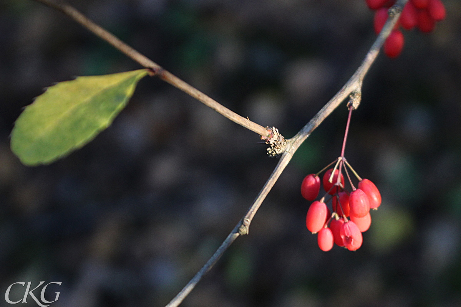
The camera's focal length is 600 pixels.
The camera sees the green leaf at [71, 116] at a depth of 15.6 cm.
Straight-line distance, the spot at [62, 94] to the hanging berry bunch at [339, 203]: 10.3 cm.
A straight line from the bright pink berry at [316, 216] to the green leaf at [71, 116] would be 9.0 cm long.
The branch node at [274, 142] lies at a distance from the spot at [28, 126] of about 6.9 cm.
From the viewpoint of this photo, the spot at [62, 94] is 15.9 cm away.
